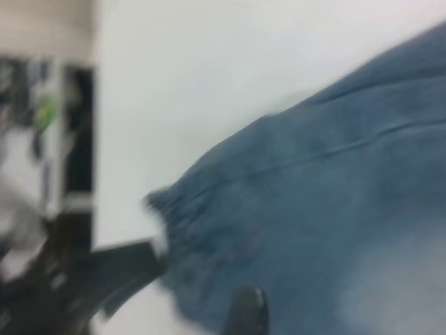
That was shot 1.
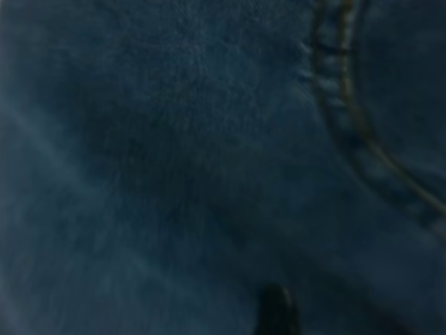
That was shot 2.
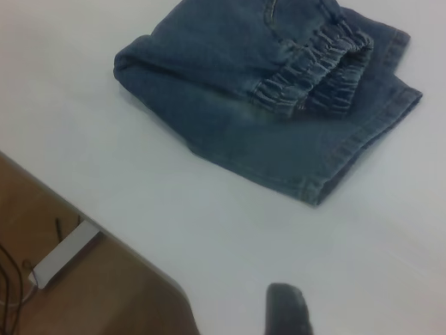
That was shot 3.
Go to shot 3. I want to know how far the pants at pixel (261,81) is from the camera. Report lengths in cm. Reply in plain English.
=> The depth at the pants at pixel (261,81) is 53.4 cm.
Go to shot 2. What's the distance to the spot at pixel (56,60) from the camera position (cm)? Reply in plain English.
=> Measured from the camera, the spot at pixel (56,60) is 19.0 cm away.
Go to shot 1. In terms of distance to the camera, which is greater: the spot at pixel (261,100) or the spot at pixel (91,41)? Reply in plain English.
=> When the spot at pixel (261,100) and the spot at pixel (91,41) are compared by camera distance, the farther is the spot at pixel (91,41).
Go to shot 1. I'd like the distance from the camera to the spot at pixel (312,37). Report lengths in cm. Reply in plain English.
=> The spot at pixel (312,37) has a depth from the camera of 37.5 cm.
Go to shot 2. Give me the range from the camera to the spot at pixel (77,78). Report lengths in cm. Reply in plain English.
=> The distance from the camera to the spot at pixel (77,78) is 19.0 cm.
